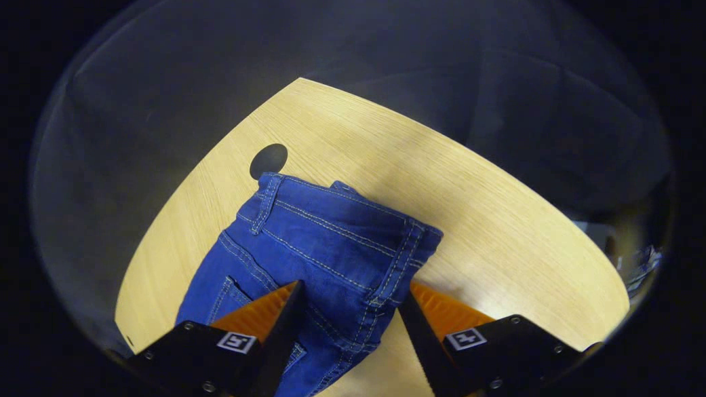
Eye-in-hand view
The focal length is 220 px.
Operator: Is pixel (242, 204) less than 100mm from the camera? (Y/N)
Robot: N
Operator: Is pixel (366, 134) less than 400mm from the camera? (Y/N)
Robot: Y
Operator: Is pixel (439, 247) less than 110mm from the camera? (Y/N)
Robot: N
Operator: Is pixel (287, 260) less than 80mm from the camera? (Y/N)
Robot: N
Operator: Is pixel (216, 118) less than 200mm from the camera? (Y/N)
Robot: N
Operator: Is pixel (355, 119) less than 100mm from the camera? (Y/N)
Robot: N
